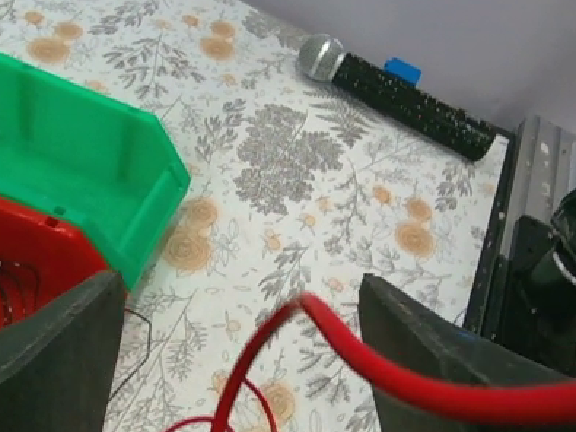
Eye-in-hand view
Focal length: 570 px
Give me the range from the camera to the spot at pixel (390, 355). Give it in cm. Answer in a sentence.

The z-distance from the camera to the spot at pixel (390, 355) is 11.8 centimetres.

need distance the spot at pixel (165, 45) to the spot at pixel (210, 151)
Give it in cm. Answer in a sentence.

The straight-line distance between the spot at pixel (165, 45) and the spot at pixel (210, 151) is 15.9 centimetres.

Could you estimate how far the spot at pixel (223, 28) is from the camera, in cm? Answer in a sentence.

The spot at pixel (223, 28) has a depth from the camera of 66.7 centimetres.

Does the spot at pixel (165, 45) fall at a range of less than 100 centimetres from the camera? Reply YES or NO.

YES.

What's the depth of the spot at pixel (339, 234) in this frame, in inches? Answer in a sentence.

In camera coordinates, the spot at pixel (339, 234) has a depth of 20.5 inches.

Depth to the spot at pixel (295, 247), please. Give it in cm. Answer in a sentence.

Relative to the camera, the spot at pixel (295, 247) sits at a depth of 49.6 centimetres.

